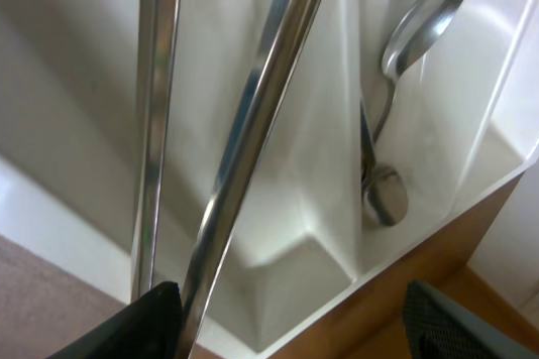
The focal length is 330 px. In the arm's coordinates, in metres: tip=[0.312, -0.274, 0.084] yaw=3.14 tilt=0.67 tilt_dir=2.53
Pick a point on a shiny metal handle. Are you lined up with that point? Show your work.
Shiny metal handle: at (245, 141)
Where the gripper would land if lowered vertically: (184, 132)
Offset right in the image ≈ 0.006 m
Offset up in the image ≈ 0.032 m, after correcting for the viewing angle (in raw pixels, the point is below the landing spot)
Image right, in the arm's axes = (cos(yaw), sin(yaw)) = (cos(3.14), sin(3.14)) = (-1.000, 0.002)
Image up, in the arm's axes = (-sin(yaw), cos(yaw)) = (-0.002, -1.000)
Move = offset right × image right + offset up × image up = 0.006 × (-1.000, 0.002) + 0.032 × (-0.002, -1.000) = (-0.006, -0.032) m
New position = tip + move = (0.312, -0.274) + (-0.006, -0.032) = (0.306, -0.306) m
Length of the move = √((-0.006)² + (-0.032)²) = 0.033 m
Lined up (within 0.02 m)? 0.033 ≥ 0.02, so no
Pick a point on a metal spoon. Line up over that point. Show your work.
Metal spoon: at (427, 19)
Where the gripper would land if lowered vertically: (184, 132)
Offset right in the image ≈ 0.128 m
Offset up in the image ≈ 0.030 m
Image right, in the arm's axes = (cos(yaw), sin(yaw)) = (cos(3.14), sin(3.14)) = (-1.000, 0.002)
Image up, in the arm's axes = (-sin(yaw), cos(yaw)) = (-0.002, -1.000)
Move = offset right × image right + offset up × image up = 0.128 × (-1.000, 0.002) + 0.030 × (-0.002, -1.000) = (-0.128, -0.030) m
New position = tip + move = (0.312, -0.274) + (-0.128, -0.030) = (0.184, -0.304) m
Length of the move = √((-0.128)² + (-0.030)²) = 0.131 m
Lined up before moving (within 0.02 m)? 0.131 ≥ 0.02, so no
